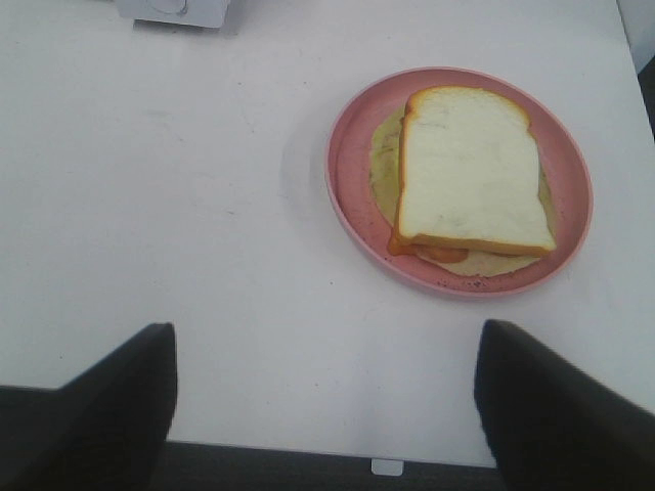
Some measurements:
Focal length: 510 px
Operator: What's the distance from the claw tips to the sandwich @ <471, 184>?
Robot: 0.280m.
